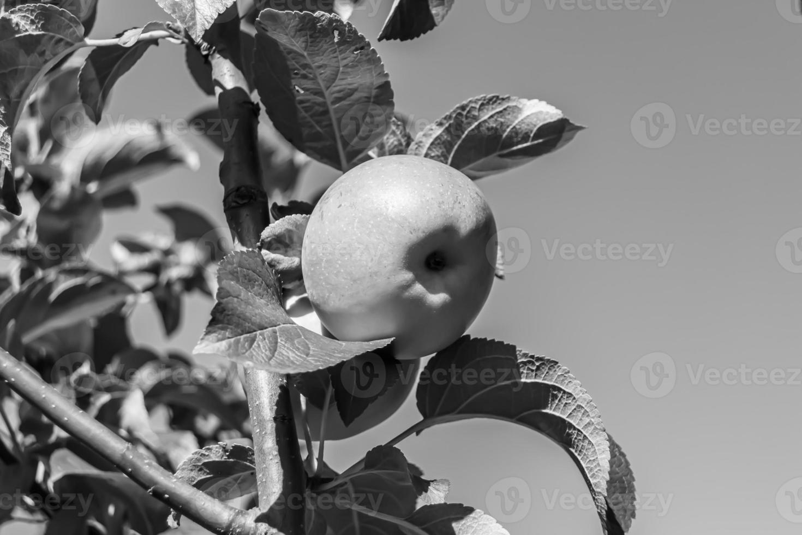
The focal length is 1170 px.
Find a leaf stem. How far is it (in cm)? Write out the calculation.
Location: (141, 37)
Endpoints: (82, 43), (184, 37)
Size in pixels = √((184 - 82)² + (43 - 37)²) = 102 px
Real size ≈ 4.3 cm
Distance from the camera = focal length × real size / size in pixels = 1170 × 4.3 / 102 = 49.3 cm
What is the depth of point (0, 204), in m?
0.472
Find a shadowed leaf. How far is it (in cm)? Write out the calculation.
Location: (495, 135)
Endpoints: (410, 148), (583, 126)
Size in pixels = √((583 - 410)² + (148 - 126)²) = 174 px
Real size ≈ 7.3 cm
Distance from the camera = focal length × real size / size in pixels = 1170 × 7.3 / 174 = 49.1 cm
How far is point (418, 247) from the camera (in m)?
0.427
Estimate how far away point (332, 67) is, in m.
0.457
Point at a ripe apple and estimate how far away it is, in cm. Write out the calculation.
Location: (399, 254)
Endpoints: (356, 339), (444, 164)
Size in pixels = √((444 - 356)² + (339 - 164)²) = 196 px
Real size ≈ 7.2 cm
Distance from the camera = focal length × real size / size in pixels = 1170 × 7.2 / 196 = 43.0 cm
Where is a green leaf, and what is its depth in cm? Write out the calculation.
Location: (265, 323)
Endpoints: (217, 293), (333, 365)
Size in pixels = √((333 - 217)² + (365 - 293)²) = 137 px
Real size ≈ 4.5 cm
Distance from the camera = focal length × real size / size in pixels = 1170 × 4.5 / 137 = 38.4 cm
